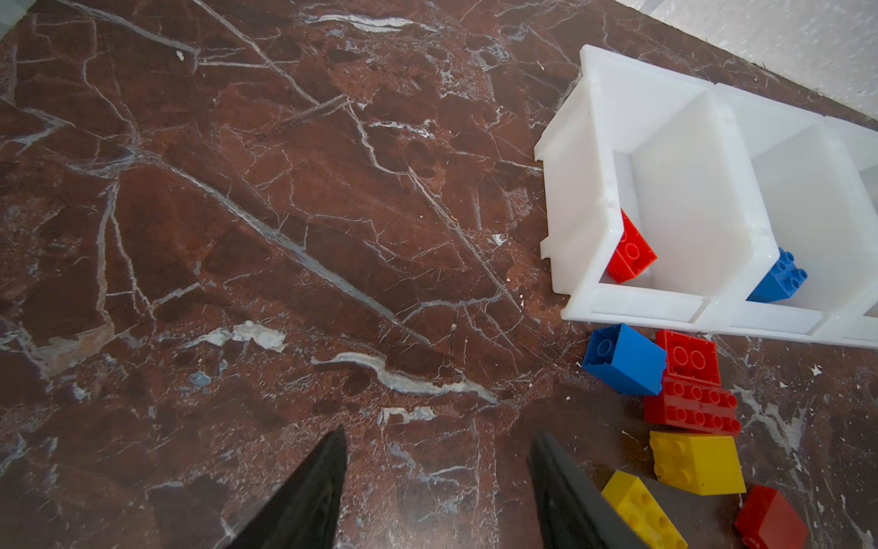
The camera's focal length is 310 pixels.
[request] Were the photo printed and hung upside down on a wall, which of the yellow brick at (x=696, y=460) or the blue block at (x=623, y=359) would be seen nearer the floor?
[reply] the blue block
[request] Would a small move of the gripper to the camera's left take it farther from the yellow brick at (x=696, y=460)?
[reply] yes
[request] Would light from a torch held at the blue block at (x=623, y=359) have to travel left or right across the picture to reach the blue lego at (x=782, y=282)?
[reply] right
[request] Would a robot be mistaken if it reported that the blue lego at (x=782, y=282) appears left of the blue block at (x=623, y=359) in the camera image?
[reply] yes
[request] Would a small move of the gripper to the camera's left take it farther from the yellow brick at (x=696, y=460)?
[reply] yes
